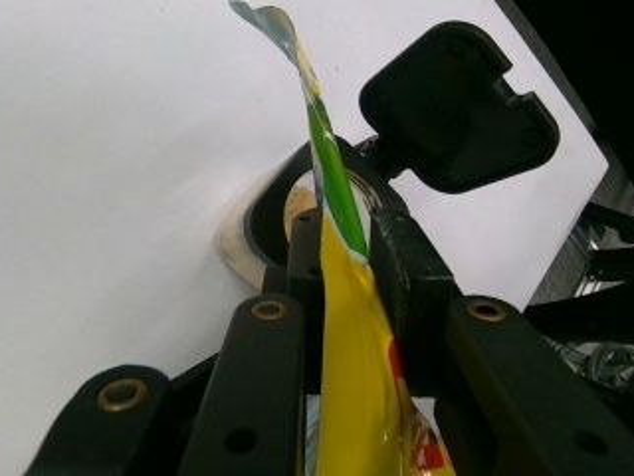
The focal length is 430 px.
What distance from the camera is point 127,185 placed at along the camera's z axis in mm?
250

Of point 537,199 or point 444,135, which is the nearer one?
point 444,135

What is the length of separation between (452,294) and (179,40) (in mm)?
260

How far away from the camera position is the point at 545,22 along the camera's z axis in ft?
3.714

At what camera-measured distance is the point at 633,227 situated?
4.313 ft

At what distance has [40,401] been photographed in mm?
221

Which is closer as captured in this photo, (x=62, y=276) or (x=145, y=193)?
(x=62, y=276)

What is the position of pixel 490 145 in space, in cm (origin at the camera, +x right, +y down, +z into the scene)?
(7.6, -4.0, 19.0)

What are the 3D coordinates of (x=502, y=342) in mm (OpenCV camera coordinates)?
(29, 16, 67)

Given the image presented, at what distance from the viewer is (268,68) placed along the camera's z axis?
297 millimetres

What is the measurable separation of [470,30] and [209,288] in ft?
0.639

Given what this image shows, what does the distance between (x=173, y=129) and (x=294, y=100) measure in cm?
8.8

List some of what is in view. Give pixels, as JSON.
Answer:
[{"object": "round black container", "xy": [284, 211]}]

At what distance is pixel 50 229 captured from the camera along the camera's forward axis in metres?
0.231

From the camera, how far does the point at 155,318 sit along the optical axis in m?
0.250

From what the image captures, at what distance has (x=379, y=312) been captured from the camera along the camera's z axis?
0.089 meters

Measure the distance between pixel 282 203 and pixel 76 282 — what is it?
0.416 ft

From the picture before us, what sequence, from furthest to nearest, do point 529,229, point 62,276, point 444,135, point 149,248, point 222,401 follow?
point 529,229
point 149,248
point 62,276
point 444,135
point 222,401
